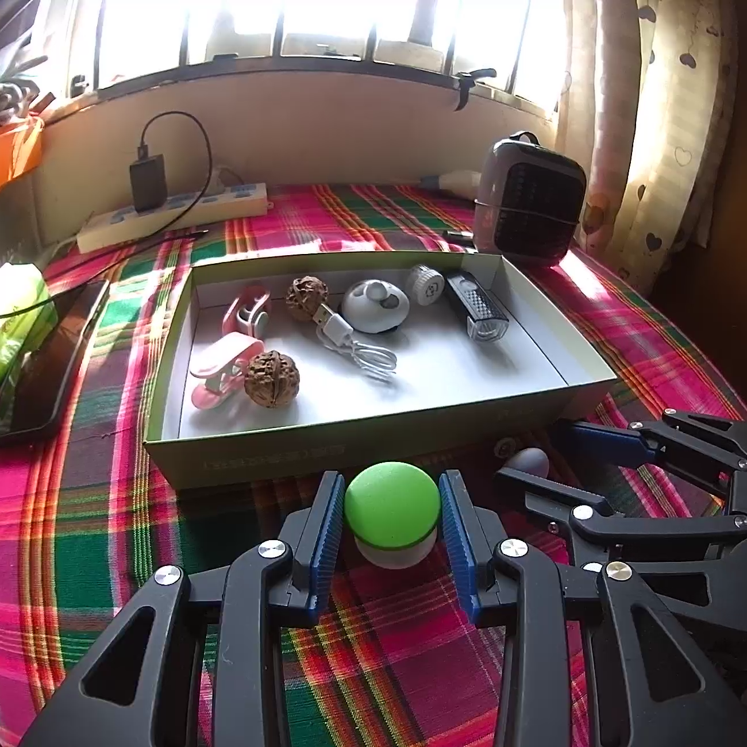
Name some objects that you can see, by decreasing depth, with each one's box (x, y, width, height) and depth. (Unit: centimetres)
1. white power strip: [78, 183, 190, 70]; 29.2 cm
2. black power adapter: [129, 143, 39, 70]; 29.2 cm
3. black portable speaker: [473, 132, 114, 133]; 28.9 cm
4. white round plastic device: [405, 265, 40, 41]; 23.6 cm
5. white round plastic device: [340, 280, 70, 54]; 21.8 cm
6. white USB cable: [313, 303, 84, 77]; 20.3 cm
7. pink plastic clip: [222, 286, 49, 53]; 20.1 cm
8. green shallow box: [144, 252, 471, 238]; 20.0 cm
9. pink plastic clip: [190, 332, 74, 77]; 15.4 cm

